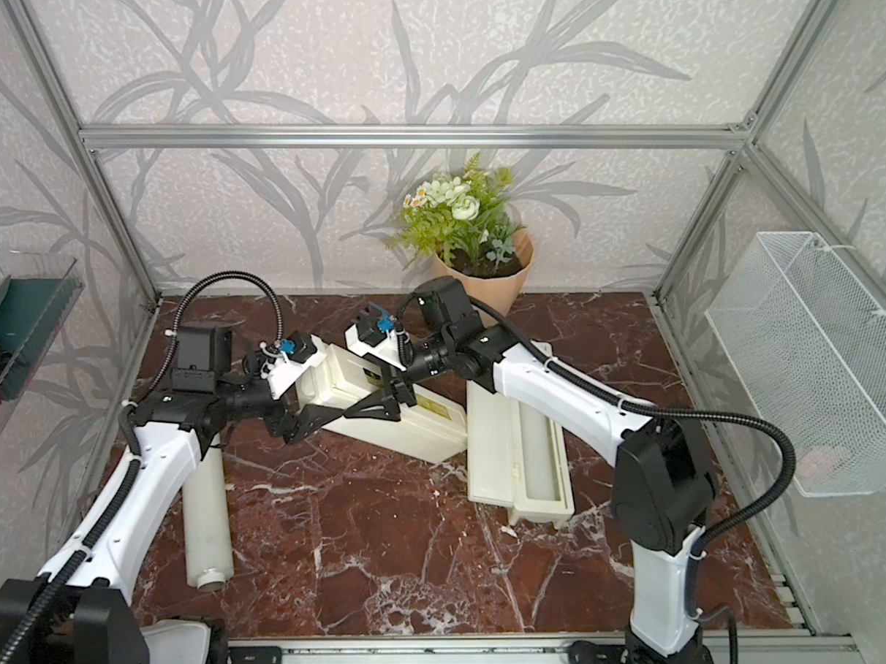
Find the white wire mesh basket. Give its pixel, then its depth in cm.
(816, 401), 87.0 cm
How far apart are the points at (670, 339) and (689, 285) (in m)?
0.12
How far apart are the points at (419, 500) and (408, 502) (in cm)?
1.9
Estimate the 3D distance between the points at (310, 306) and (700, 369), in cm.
85.7
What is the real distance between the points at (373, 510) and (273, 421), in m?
0.30
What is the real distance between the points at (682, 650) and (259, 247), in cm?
100.6
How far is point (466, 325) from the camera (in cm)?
70.9
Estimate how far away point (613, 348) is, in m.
1.14
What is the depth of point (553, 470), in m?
0.89
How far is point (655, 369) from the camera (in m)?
1.10
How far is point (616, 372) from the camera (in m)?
1.09
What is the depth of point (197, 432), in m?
0.56
